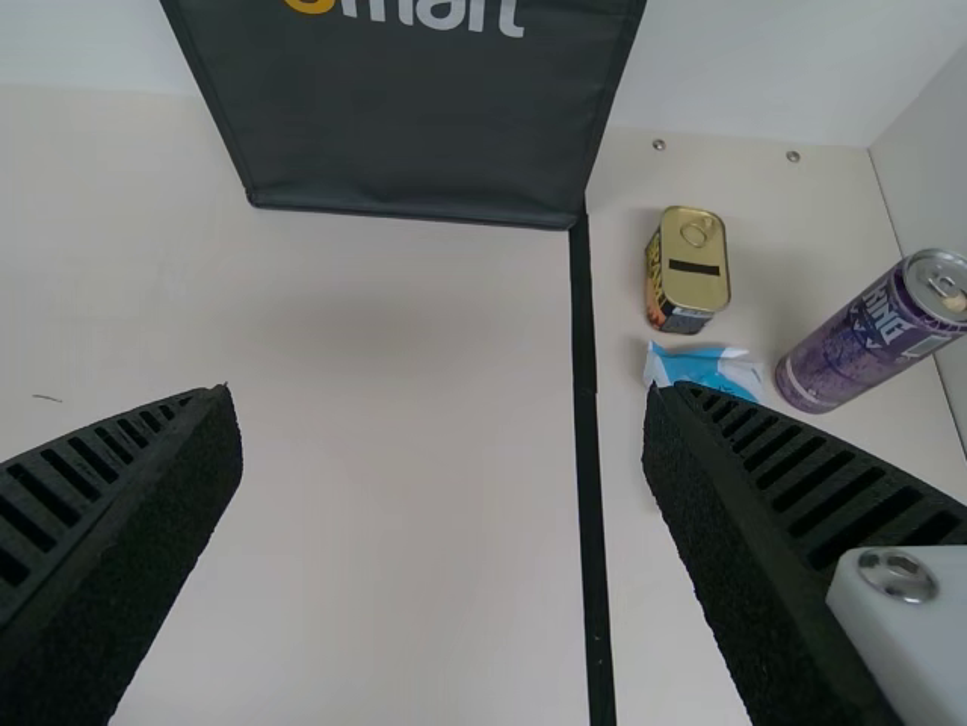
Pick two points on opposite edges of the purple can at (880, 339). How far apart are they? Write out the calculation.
Actual size ≈ 5.7 cm
Edges: (855, 296), (899, 372)
Size in pixels = √((899 - 855)² + (372 - 296)²) = 88 px
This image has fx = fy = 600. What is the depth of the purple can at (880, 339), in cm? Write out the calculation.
Depth = focal length · actual size / size in pixels = 600 · 5.7 / 88 = 38.9 cm
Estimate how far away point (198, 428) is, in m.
0.097
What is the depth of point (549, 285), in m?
0.512
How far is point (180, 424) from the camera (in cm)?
9.6
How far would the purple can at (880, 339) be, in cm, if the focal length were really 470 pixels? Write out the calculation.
Depth = focal length · actual size / size in pixels = 470 · 5.7 / 88 = 30.4 cm
